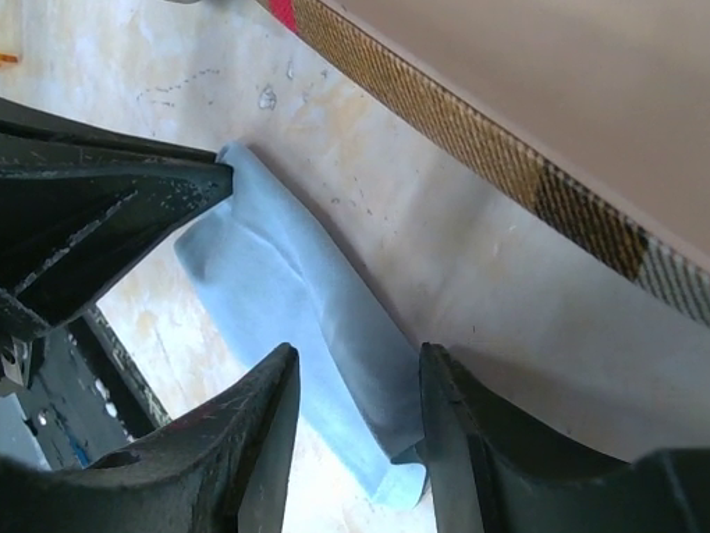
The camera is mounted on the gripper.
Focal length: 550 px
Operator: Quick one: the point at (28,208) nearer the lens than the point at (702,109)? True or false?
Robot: false
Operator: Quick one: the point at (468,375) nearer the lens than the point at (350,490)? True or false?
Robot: true
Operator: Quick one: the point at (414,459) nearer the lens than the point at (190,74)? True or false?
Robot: true
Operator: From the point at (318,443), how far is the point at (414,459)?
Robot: roughly 46 mm
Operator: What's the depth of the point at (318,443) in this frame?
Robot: Roughly 191 mm from the viewpoint.
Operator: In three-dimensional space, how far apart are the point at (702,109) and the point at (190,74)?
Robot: Roughly 187 mm in a straight line.
